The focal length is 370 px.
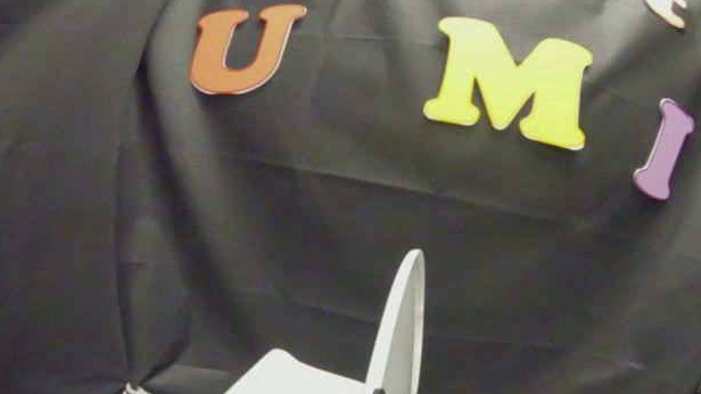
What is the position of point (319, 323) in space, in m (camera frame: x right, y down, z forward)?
(-0.093, 0.403, 0.970)

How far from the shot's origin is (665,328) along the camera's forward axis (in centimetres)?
69.4

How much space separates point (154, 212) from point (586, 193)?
121.8 centimetres

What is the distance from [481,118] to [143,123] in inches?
37.07

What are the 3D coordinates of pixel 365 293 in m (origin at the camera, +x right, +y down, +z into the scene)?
(0.039, 0.290, 0.938)

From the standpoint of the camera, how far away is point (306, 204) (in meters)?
0.952

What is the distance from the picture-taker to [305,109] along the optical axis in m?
0.931

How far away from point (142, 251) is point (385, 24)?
3.356 feet

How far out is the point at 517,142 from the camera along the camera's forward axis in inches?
32.38

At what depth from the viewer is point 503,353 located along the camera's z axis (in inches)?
34.25

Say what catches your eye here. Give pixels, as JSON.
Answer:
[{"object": "thin white plastic toilet lid", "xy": [402, 328]}, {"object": "black cloth wall", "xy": [9, 251]}]

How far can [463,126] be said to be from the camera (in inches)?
33.38

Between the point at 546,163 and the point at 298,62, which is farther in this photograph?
the point at 298,62

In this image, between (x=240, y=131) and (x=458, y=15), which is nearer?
(x=458, y=15)

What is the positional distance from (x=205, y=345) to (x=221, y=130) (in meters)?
0.786

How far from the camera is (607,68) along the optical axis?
2.438 ft

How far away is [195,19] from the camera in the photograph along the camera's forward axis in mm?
932
